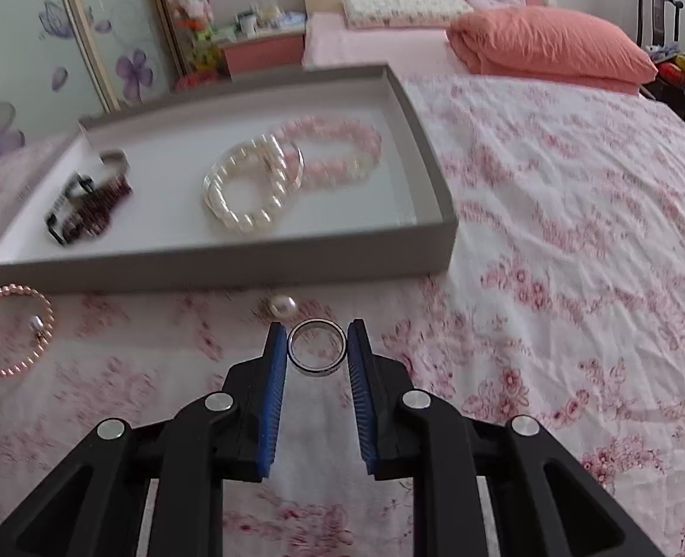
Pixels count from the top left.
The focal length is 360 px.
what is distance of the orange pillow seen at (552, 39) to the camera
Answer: 30.2 in.
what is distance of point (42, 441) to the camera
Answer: 4.7 in.
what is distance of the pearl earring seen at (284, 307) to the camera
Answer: 6.3 in.
